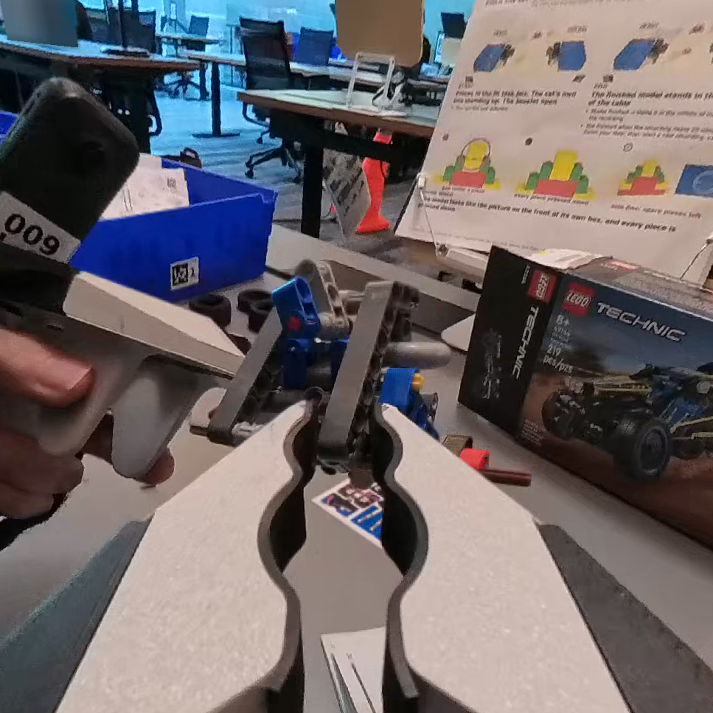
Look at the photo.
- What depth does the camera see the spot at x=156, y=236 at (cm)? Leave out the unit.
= 63
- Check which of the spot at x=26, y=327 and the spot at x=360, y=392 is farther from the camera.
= spot at x=26, y=327
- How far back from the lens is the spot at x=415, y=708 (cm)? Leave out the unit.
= 6
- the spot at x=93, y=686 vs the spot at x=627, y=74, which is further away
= spot at x=627, y=74
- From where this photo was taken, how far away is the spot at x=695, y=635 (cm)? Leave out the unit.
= 32
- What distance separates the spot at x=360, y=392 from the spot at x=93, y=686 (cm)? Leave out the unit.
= 9
